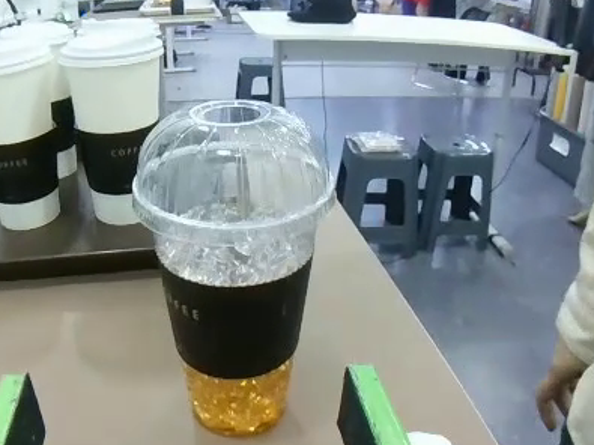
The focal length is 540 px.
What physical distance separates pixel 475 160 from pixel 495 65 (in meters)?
0.398

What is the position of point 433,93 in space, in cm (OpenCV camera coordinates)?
(119.0, -109.6, 451.2)

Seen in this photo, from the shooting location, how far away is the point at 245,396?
270 millimetres

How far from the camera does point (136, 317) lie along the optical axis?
380mm

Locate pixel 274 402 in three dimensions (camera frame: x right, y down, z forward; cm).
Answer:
(-1.1, 9.8, 28.7)

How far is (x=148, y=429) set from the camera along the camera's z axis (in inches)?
11.44

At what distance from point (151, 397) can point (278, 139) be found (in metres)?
0.185

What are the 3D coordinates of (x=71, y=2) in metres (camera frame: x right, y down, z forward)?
(-1.041, -1.037, 2.253)

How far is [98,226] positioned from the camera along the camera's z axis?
48.9cm

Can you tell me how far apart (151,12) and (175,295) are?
80.03 inches

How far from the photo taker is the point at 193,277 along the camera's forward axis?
0.229 metres

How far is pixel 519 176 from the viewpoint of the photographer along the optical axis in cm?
297.7

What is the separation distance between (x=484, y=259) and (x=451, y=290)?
0.298m

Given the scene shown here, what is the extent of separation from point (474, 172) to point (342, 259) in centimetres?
184.0

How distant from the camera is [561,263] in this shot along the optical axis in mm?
2131

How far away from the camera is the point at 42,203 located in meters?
0.471

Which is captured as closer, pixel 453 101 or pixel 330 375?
pixel 330 375

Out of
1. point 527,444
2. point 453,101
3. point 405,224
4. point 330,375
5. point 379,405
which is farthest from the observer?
point 453,101

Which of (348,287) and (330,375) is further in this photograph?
(348,287)

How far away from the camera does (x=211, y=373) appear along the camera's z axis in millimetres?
260

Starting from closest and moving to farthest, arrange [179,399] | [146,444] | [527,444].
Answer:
[146,444], [179,399], [527,444]

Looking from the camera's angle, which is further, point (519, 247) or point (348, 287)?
point (519, 247)

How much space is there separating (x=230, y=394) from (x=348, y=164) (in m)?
1.872
